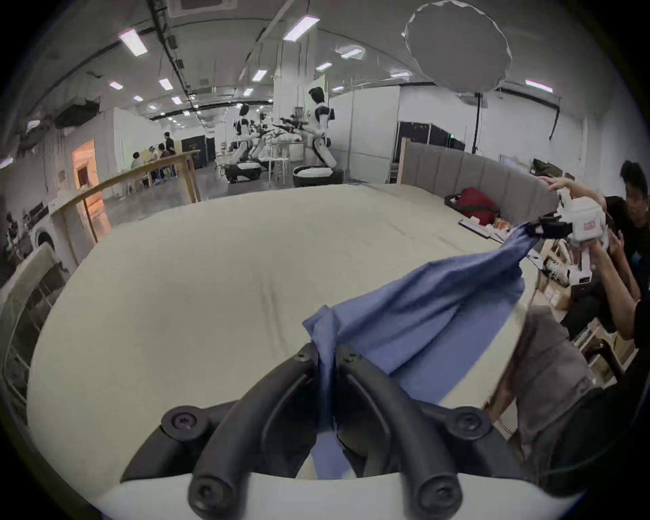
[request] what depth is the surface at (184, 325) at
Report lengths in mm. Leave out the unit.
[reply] 254
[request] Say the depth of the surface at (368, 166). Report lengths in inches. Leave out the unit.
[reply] 118.9
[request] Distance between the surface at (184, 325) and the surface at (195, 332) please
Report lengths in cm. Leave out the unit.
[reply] 3.0
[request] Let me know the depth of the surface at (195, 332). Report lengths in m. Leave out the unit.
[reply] 0.247
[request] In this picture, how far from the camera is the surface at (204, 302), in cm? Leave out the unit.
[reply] 30.2
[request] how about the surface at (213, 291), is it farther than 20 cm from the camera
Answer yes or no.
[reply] Yes.
